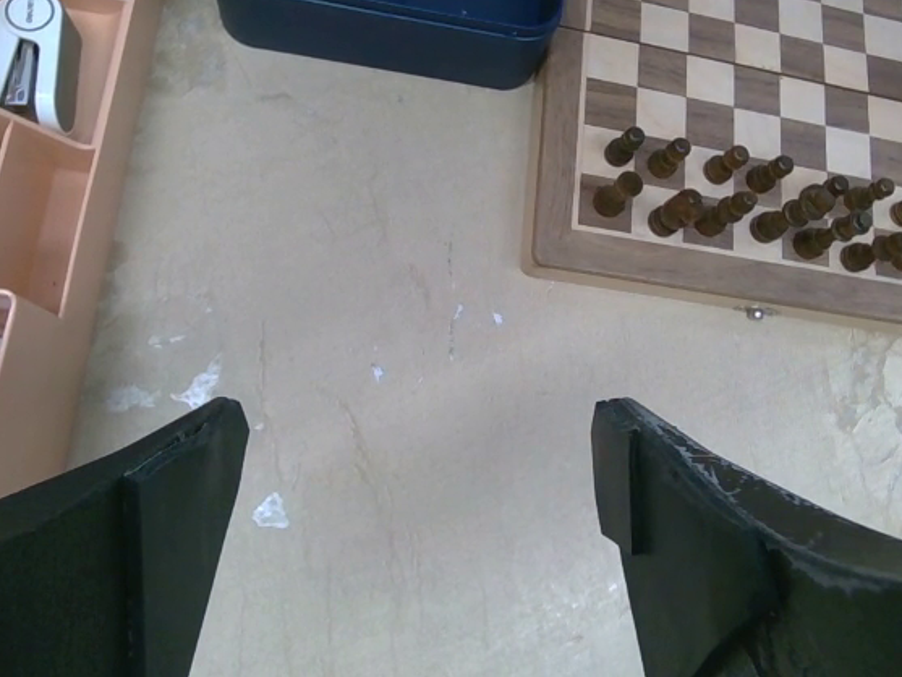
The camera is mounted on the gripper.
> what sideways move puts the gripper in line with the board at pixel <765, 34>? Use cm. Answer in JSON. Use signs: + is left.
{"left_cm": -19.4}
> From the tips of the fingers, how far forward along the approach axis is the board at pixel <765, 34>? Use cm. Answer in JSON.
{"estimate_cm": 32.6}
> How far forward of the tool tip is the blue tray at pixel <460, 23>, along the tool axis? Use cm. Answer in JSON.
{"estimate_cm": 26.2}
